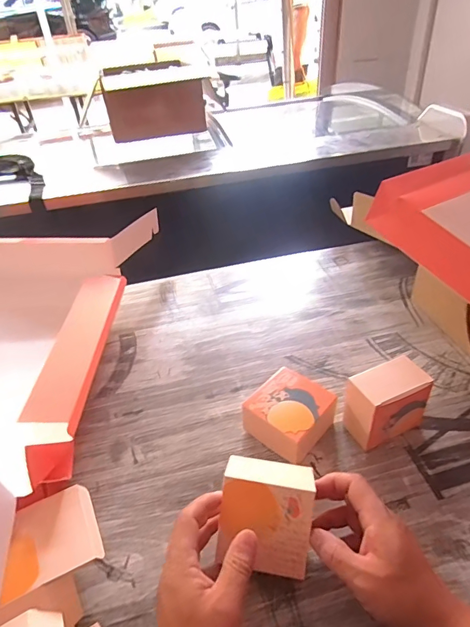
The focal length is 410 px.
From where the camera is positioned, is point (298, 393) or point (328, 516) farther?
point (298, 393)

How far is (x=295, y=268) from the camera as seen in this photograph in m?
0.848

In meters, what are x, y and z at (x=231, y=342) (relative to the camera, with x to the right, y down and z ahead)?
(-0.006, 0.048, 0.681)

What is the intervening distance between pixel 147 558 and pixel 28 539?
0.120m

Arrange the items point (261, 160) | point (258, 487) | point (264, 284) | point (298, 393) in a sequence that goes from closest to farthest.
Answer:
point (258, 487), point (298, 393), point (264, 284), point (261, 160)

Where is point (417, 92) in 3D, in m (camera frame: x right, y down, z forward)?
(0.909, -1.103, 2.037)

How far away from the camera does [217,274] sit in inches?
33.34

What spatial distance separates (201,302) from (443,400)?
431mm

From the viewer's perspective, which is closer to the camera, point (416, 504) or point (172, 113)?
point (416, 504)

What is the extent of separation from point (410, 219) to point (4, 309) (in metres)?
0.685

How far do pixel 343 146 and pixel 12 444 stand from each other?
1.135 meters

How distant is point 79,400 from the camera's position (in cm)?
48.3

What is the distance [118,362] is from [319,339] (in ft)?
1.086

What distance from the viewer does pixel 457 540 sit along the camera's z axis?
1.383 ft

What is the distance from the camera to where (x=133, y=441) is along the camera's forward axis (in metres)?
0.542

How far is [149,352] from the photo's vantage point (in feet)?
2.217

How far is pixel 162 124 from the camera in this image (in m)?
1.321

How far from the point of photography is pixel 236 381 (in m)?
0.612

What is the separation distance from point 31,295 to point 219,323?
343 mm

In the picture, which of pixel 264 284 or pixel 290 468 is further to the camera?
pixel 264 284

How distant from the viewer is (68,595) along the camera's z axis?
1.247 ft

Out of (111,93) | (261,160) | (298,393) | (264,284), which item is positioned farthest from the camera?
(261,160)

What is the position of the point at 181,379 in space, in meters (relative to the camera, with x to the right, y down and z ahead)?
(-0.082, 0.101, 0.624)
